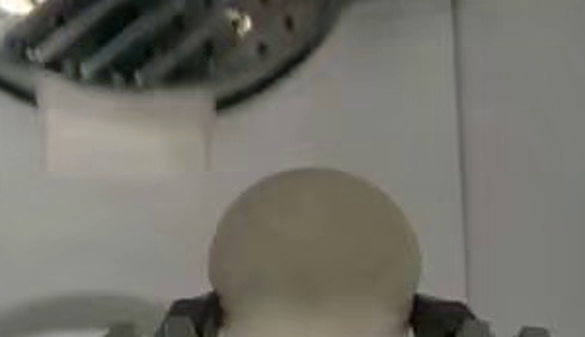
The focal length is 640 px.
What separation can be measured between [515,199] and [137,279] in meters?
0.298

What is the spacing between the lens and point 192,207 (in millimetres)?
508

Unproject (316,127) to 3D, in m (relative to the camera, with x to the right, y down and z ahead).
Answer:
(0.021, -0.035, 0.543)

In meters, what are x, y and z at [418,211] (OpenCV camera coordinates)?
(0.108, 0.037, 0.553)

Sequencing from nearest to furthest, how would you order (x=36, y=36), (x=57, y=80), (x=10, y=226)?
(x=57, y=80)
(x=36, y=36)
(x=10, y=226)

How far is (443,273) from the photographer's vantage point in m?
0.550

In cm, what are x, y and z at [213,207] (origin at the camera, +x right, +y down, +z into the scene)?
(-6.3, 3.1, 51.2)

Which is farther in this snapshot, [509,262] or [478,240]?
[478,240]

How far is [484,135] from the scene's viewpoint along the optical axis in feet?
1.779

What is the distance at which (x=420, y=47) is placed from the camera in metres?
0.577

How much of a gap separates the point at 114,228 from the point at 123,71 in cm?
16.4

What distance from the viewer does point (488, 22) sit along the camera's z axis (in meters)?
0.539

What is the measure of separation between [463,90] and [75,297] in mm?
372

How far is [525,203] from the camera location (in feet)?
1.584

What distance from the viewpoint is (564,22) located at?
44.2 cm

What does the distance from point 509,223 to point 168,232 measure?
26.8 centimetres

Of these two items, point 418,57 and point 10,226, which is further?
point 418,57

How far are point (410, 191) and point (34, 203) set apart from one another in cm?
30.6

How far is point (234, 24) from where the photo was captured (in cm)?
39.2

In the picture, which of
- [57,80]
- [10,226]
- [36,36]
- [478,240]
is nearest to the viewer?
[57,80]

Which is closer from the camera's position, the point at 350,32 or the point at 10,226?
the point at 10,226

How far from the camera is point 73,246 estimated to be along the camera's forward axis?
0.483m

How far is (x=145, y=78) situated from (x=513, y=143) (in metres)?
0.290
